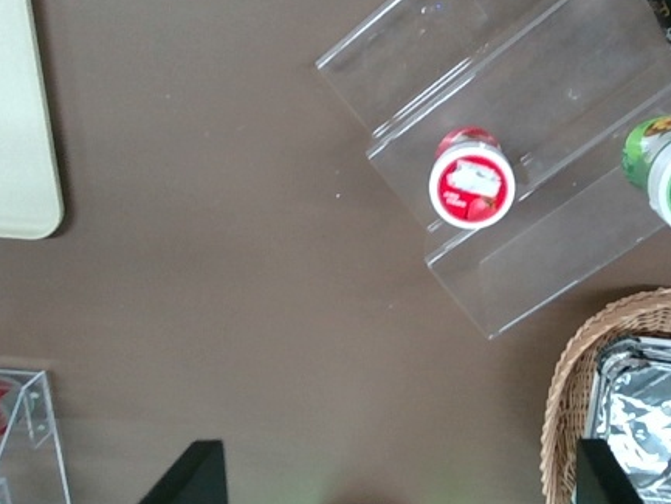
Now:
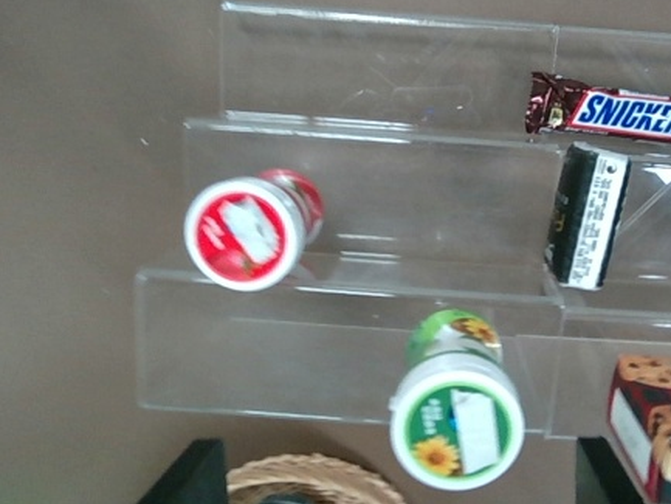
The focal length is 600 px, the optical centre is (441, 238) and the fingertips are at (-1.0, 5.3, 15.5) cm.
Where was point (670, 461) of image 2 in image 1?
out of view
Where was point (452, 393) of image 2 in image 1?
out of view
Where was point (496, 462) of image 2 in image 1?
out of view
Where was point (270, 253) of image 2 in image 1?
[497, 184]
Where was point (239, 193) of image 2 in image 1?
[450, 163]
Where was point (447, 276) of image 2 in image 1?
[609, 113]
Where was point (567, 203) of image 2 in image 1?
out of view
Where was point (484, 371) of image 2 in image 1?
out of view
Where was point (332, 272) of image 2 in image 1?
[528, 175]
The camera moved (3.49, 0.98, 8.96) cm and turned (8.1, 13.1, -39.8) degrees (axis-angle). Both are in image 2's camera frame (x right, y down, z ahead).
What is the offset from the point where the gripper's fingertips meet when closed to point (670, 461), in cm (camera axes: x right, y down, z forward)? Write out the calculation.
In image 1: out of view, so can't triangulate
Depth ≈ 24.7 cm
Right of the camera = (x - centre x) × depth / focal length = (670 - 441) × 24.7 / 600 = 9.4 cm
Down from the camera = (y - centre y) × depth / focal length = (461 - 238) × 24.7 / 600 = 9.2 cm
Offset = (right, down, depth) - fingertips = (9.4, 9.2, 24.7) - (-1.0, 5.3, 15.5) = (10.4, 3.9, 9.2) cm
Between the fingers? no
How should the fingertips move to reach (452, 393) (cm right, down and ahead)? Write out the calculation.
In image 1: out of view, so can't triangulate
Depth ≈ 24.3 cm
Right of the camera = (x - centre x) × depth / focal length = (452 - 441) × 24.3 / 600 = 0.4 cm
Down from the camera = (y - centre y) × depth / focal length = (393 - 238) × 24.3 / 600 = 6.3 cm
Offset = (right, down, depth) - fingertips = (0.4, 6.3, 24.3) - (-1.0, 5.3, 15.5) = (1.4, 1.0, 8.8) cm
Between the fingers? no
